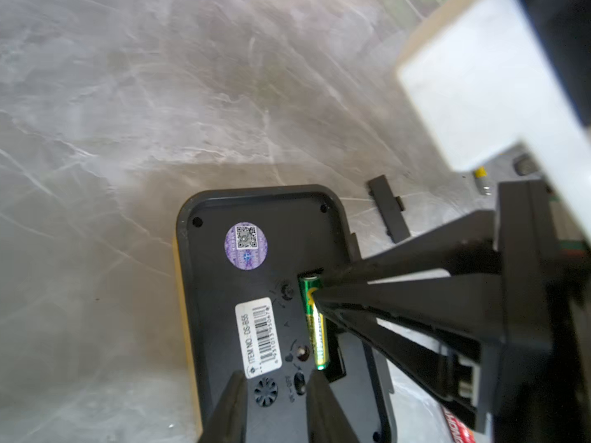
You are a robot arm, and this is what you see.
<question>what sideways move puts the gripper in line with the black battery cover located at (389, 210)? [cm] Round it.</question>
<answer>right 10</answer>
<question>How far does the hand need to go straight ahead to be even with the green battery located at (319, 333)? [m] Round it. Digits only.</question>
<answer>0.05</answer>
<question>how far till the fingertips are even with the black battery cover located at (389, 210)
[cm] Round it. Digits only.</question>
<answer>16</answer>
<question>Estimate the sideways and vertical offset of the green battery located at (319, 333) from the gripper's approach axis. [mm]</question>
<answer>right 23, down 24</answer>
